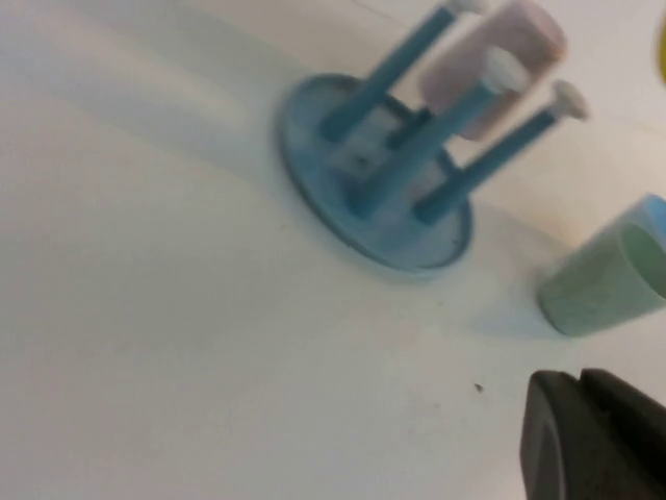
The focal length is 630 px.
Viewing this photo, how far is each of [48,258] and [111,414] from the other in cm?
8.2

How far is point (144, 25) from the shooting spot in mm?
432

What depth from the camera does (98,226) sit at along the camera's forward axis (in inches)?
12.79

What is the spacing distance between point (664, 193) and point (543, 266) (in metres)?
0.45

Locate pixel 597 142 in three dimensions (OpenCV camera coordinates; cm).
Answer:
(36.0, -15.5, 84.8)

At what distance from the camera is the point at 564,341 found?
0.53 metres

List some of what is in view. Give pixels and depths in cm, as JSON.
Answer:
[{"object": "pink cup", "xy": [532, 41], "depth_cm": 42.9}]

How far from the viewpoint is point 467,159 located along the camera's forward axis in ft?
1.98

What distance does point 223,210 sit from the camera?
0.38m

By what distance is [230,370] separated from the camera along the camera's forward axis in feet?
1.04

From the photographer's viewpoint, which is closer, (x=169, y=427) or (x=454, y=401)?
(x=169, y=427)

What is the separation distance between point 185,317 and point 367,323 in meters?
0.12

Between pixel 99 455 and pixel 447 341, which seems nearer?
pixel 99 455

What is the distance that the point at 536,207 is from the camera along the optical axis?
2.094ft

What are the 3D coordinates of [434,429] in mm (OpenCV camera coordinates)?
(63, 103, 378)

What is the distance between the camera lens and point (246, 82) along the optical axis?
46.6 centimetres

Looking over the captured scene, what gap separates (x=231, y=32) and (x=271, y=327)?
0.856ft
